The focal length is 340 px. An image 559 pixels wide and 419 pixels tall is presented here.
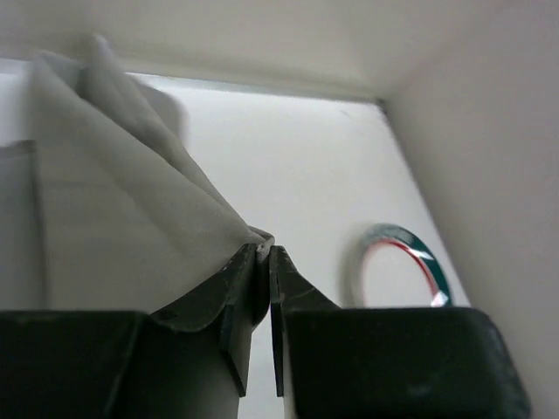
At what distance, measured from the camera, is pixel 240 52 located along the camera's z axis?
43.5 cm

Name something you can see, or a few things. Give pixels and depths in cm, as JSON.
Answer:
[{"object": "cloth", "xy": [131, 202], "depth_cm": 32.5}]

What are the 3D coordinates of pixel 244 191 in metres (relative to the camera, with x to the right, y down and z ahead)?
(-0.045, -0.027, 0.404)

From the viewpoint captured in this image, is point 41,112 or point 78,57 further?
point 78,57

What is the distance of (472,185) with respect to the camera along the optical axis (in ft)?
1.866

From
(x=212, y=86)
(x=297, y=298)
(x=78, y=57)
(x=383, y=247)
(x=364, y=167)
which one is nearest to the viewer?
(x=297, y=298)

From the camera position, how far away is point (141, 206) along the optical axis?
326mm

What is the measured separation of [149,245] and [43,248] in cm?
8.3

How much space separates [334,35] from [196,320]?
1.558ft

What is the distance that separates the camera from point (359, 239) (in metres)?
0.483

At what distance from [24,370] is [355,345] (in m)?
0.030

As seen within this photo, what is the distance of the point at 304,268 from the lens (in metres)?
0.409

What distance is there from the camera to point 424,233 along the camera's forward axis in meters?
0.575

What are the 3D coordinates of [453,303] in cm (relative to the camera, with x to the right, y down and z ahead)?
(27.6, 14.3, 54.5)

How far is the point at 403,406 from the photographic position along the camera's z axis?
2.9cm

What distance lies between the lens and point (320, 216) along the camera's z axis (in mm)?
459

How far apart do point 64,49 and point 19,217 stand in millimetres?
185

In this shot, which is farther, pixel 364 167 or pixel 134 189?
pixel 364 167
